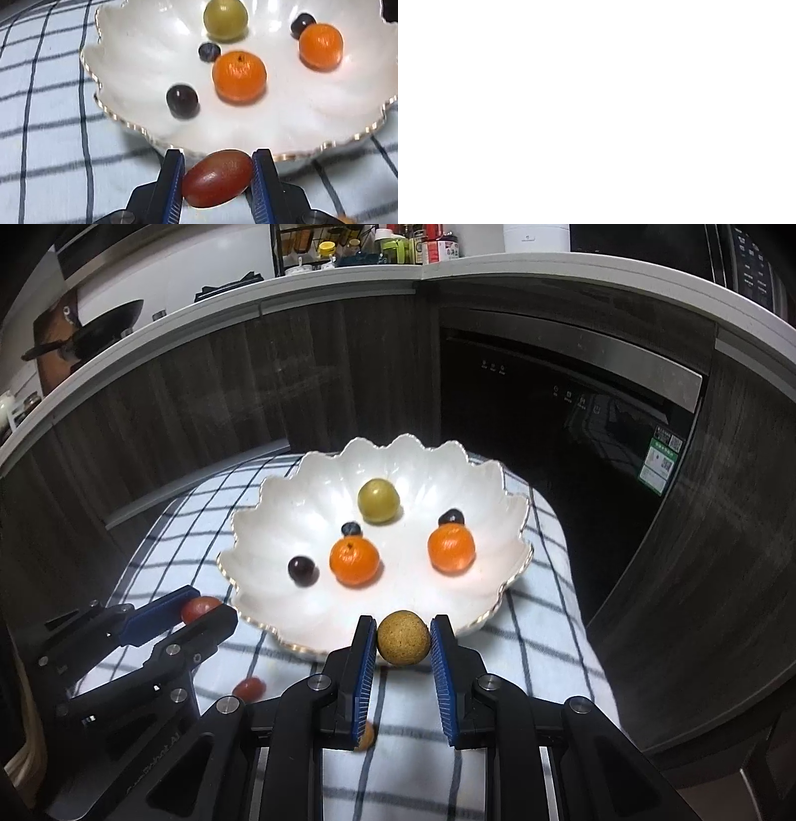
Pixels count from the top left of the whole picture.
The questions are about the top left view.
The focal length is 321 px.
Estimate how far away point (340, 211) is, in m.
0.210
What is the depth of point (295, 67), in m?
0.316
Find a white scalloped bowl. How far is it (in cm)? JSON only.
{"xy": [137, 4], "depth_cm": 33.4}
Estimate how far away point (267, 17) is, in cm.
37.2
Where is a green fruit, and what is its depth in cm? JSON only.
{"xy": [225, 18], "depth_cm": 33.0}
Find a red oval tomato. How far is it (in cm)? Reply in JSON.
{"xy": [216, 178], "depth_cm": 11.2}
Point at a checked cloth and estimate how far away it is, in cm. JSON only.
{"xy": [12, 88], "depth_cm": 31.3}
